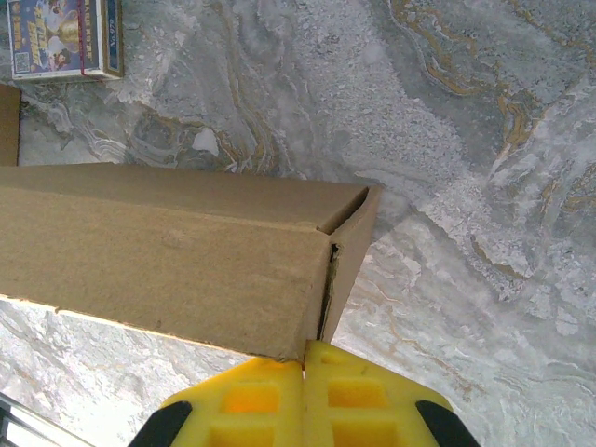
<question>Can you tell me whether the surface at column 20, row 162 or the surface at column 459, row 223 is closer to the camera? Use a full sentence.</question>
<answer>Of the surface at column 20, row 162 and the surface at column 459, row 223, the one in front from the camera's view is the surface at column 459, row 223.</answer>
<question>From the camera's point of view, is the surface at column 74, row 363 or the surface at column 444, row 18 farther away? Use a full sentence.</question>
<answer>Comparing how far the surface at column 444, row 18 and the surface at column 74, row 363 are from the camera, the farther is the surface at column 74, row 363.</answer>
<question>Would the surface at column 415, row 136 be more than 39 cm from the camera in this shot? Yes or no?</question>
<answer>No</answer>
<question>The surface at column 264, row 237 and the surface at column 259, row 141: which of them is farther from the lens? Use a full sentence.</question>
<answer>Out of the surface at column 264, row 237 and the surface at column 259, row 141, the one further from the camera is the surface at column 259, row 141.</answer>
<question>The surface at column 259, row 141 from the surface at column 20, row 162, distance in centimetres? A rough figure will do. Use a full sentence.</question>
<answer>The distance of the surface at column 259, row 141 from the surface at column 20, row 162 is about 22 cm.</answer>
